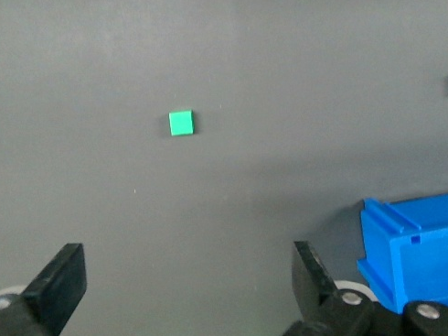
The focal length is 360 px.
<question>Looking at this wrist-camera photo, should the end effector go up or down to be pointed right at the green cube?</question>
<answer>up</answer>
<question>How far must the jaws travel forward to reach the level of the green cube? In inches, please.</question>
<answer>17.3</answer>
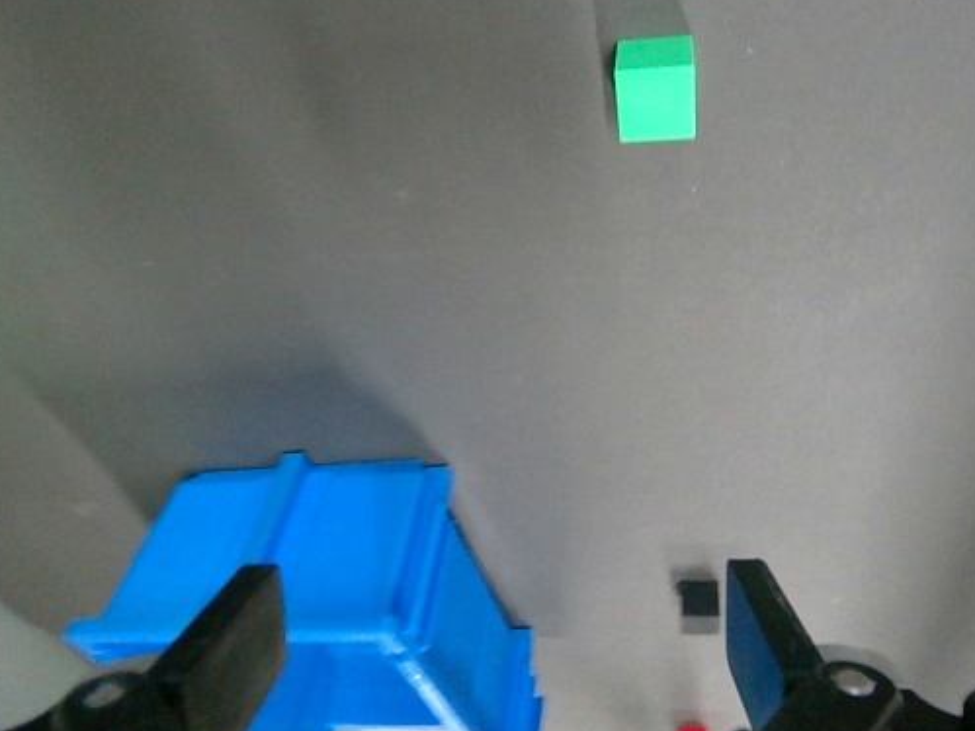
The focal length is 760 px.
<question>Looking at this wrist-camera photo, should the end effector go up or down to be pointed right at the green cube @ (657, 90)?</question>
<answer>up</answer>
<question>How far must the jaws travel forward to reach the level of the blue bin @ (315, 601)? In inches, please.</question>
<answer>13.0</answer>
